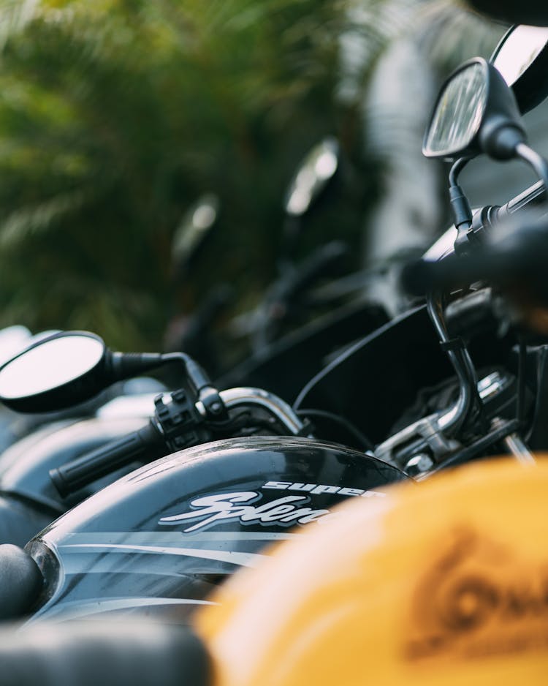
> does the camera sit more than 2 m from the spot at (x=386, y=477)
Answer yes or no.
No.
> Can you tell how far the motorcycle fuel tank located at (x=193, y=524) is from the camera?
Approximately 1.12 m.
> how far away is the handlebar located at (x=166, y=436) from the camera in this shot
Approximately 1.34 m.
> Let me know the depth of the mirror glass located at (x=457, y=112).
Approximately 1.18 m.
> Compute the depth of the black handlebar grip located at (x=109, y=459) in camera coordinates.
Approximately 1.36 m.
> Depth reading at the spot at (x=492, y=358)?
Approximately 1.51 m.
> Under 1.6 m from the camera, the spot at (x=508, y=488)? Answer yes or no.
Yes.
